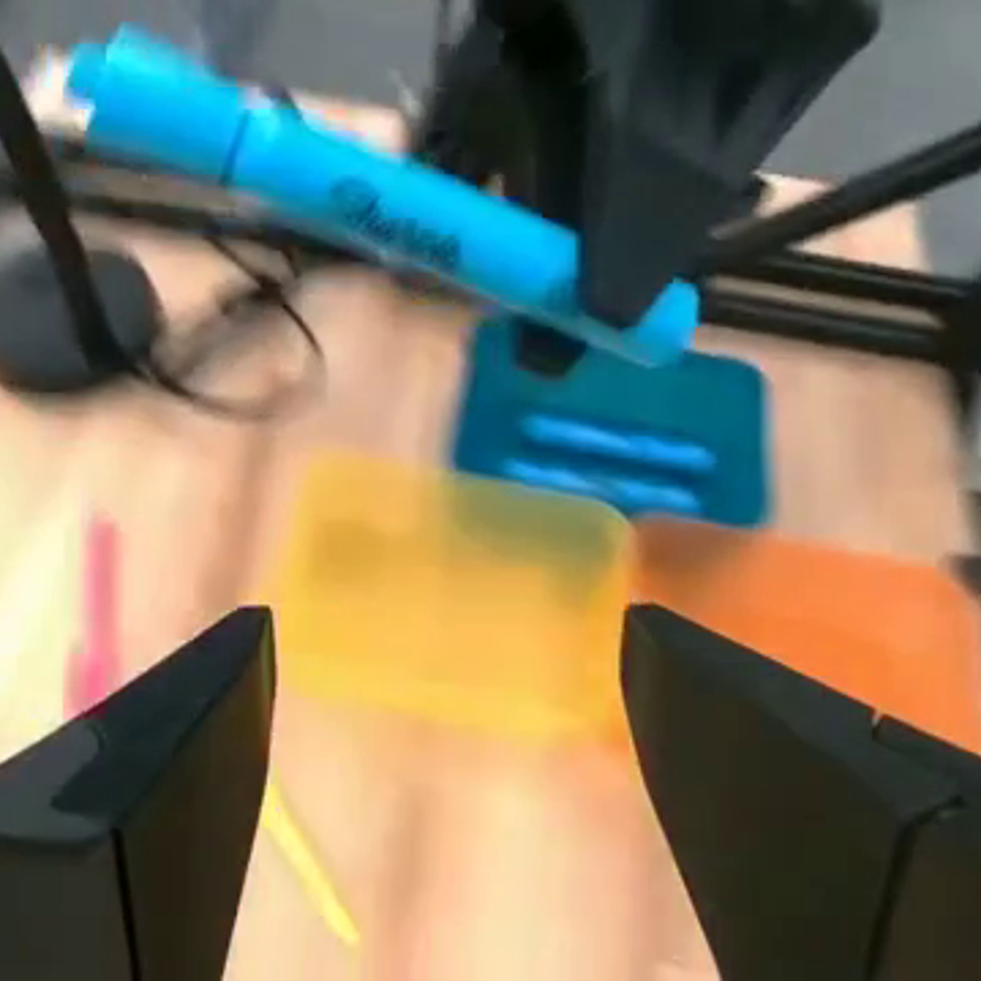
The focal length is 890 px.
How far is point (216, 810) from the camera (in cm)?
7.9
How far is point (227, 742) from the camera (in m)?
0.082
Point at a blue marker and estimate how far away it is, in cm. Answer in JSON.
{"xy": [178, 121], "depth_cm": 14.3}
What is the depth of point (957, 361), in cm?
63.4
